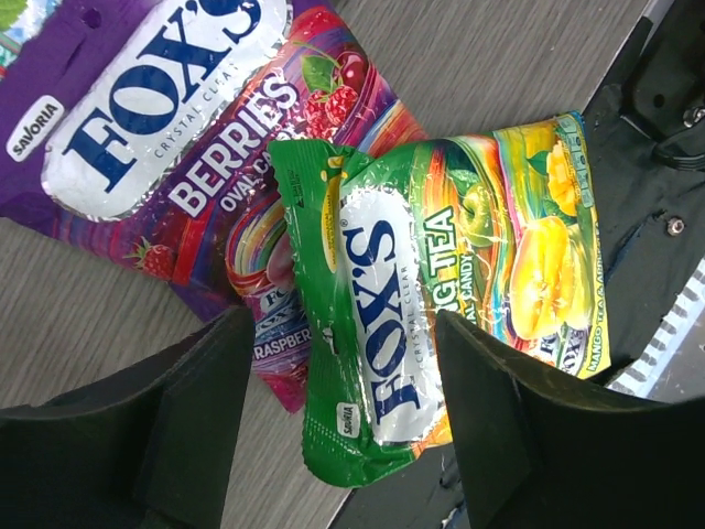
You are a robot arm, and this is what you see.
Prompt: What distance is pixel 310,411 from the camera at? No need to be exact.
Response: Approx. 6 in

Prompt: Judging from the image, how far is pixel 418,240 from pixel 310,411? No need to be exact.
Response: Approx. 3 in

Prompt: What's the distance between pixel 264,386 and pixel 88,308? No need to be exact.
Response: Approx. 3 in

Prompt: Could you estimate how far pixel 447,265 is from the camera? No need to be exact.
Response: Approx. 6 in

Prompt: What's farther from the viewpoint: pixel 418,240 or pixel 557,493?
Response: Pixel 418,240

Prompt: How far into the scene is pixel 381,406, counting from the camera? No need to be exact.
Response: Approx. 6 in

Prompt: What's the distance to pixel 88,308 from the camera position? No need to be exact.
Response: Approx. 7 in

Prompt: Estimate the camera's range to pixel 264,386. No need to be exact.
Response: Approx. 8 in

